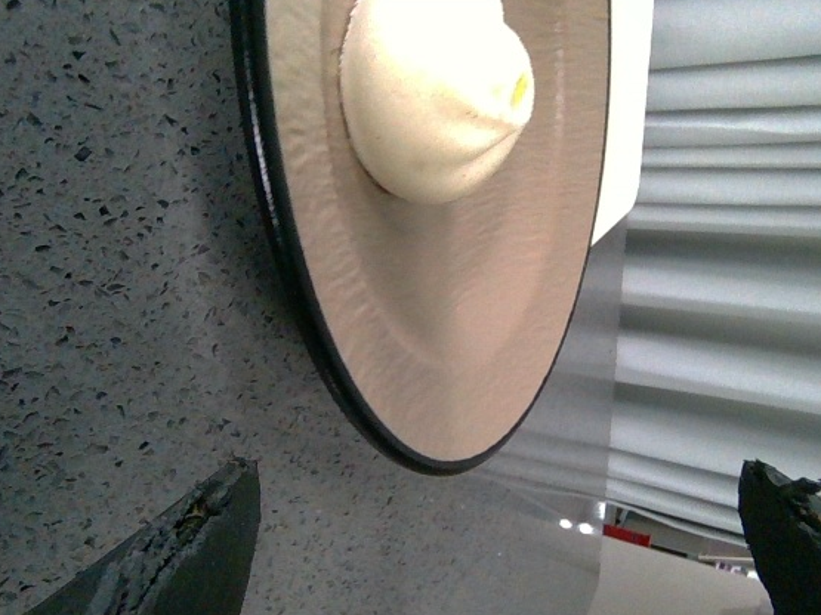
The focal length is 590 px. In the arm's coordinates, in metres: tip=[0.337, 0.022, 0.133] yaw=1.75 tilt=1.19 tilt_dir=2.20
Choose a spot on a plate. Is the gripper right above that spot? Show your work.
Plate: pixel (454, 324)
Where the gripper would land: (142, 423)
Offset right in the picture ≈ 0.097 m
Offset up in the picture ≈ 0.019 m
Picture right, in the arm's axes = (cos(yaw), sin(yaw)) = (cos(1.75), sin(1.75)) = (-0.178, 0.984)
Picture up, in the arm's axes = (-sin(yaw), cos(yaw)) = (-0.984, -0.178)
Move = offset right × picture right + offset up × picture up = 0.097 × (-0.178, 0.984) + 0.019 × (-0.984, -0.178) = (-0.036, 0.092) m
Goal = tip + move = (0.337, 0.022) + (-0.036, 0.092) = (0.301, 0.114) m
Length of the move = √((-0.036)² + 0.092²) = 0.099 m
Lined up (within 0.02 m)? 0.099 ≥ 0.02, so no
